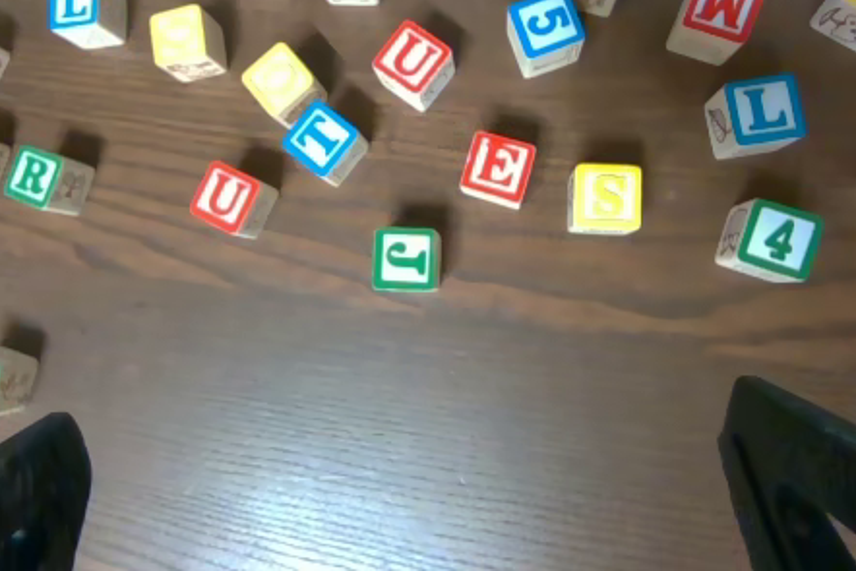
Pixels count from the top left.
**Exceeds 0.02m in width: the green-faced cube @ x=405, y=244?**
yes

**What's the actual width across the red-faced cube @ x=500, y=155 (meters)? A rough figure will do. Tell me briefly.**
My estimate is 0.03m.

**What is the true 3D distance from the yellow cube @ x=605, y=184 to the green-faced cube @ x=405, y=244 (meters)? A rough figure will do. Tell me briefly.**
Around 0.10m.

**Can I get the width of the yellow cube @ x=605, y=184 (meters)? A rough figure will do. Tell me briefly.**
roughly 0.03m

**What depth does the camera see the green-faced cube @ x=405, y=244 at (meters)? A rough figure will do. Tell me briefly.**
0.31m, roughly.

